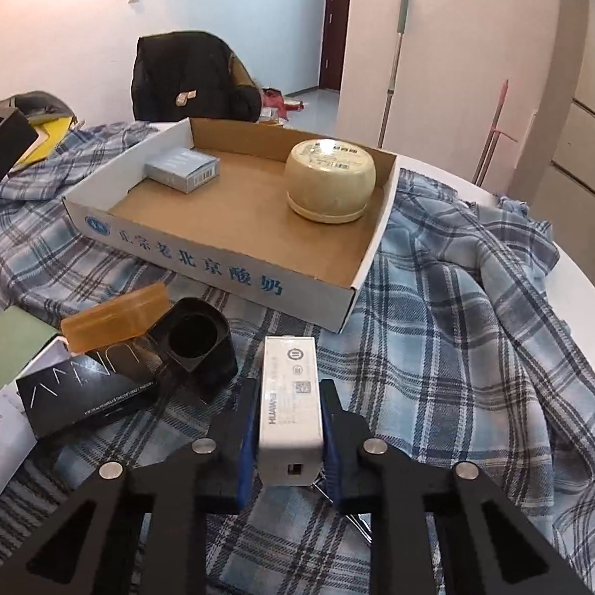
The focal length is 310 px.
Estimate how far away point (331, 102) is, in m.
3.01
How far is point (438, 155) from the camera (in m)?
1.22
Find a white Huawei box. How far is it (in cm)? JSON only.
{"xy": [290, 405], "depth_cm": 9.8}
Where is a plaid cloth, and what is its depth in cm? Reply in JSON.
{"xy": [461, 335], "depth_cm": 17.9}
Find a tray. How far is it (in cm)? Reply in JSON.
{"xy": [235, 270], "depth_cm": 16.7}
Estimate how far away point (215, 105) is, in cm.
115.0
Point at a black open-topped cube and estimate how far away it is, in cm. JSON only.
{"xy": [198, 345], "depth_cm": 13.9}
